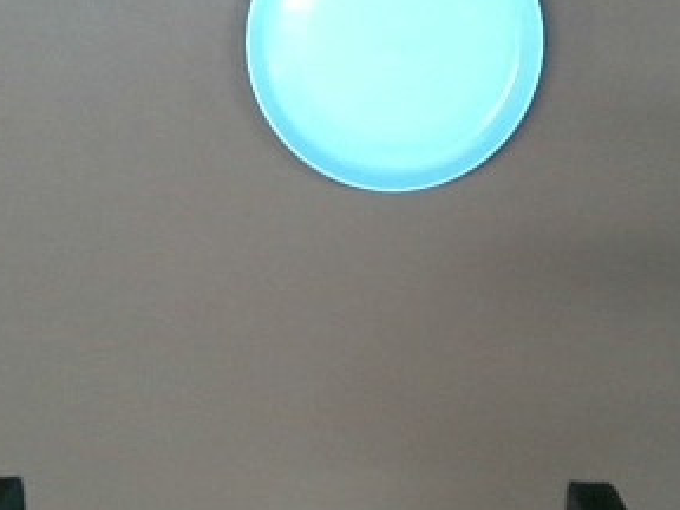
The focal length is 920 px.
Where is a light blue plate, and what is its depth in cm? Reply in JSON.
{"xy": [395, 34], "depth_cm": 57.4}
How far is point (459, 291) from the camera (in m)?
0.611
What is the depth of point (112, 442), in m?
0.651
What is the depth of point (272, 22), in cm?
57.5
